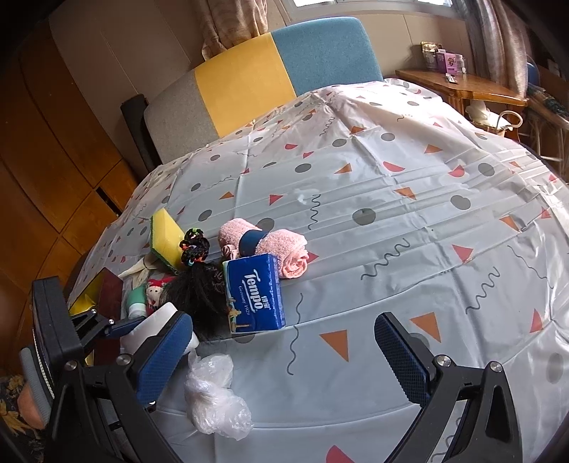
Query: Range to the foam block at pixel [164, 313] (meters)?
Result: Roughly 0.201 m.
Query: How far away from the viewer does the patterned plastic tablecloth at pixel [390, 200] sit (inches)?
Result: It's 10.3 in away.
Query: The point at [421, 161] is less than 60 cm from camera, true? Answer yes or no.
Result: yes
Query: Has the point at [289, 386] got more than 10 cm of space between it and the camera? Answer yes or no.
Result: yes
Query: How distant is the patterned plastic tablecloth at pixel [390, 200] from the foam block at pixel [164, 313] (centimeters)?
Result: It comes to 30.6 cm.
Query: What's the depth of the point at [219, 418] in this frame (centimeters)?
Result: Approximately 13.2 cm.
